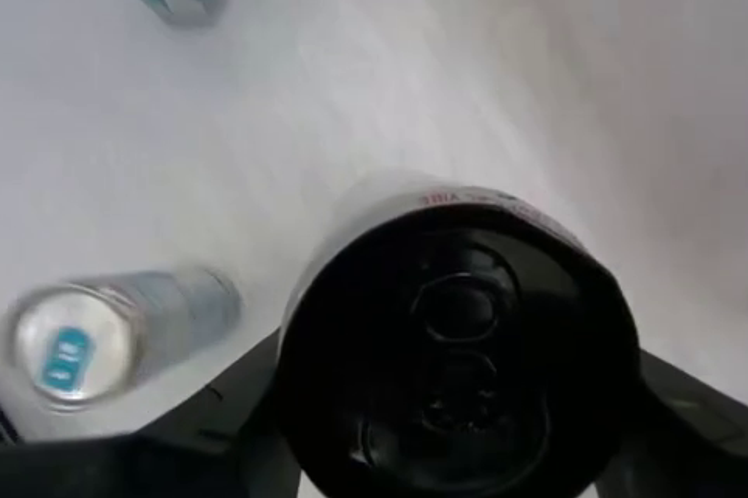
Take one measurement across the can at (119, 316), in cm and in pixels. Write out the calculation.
True span ≈ 4.4 cm
Opposite edges: (103, 276), (145, 378)
Span in pixels = √((145 - 103)² + (378 - 276)²) = 110 px
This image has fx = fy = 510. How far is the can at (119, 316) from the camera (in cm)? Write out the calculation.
Distance = focal length · true span / span in pixels = 510 · 4.4 / 110 = 20.4 cm
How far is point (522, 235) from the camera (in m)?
0.080
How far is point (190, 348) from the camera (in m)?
0.235
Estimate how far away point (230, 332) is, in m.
0.327
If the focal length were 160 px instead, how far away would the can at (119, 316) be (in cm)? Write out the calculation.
Distance = focal length · true span / span in pixels = 160 · 4.4 / 110 = 6.4 cm
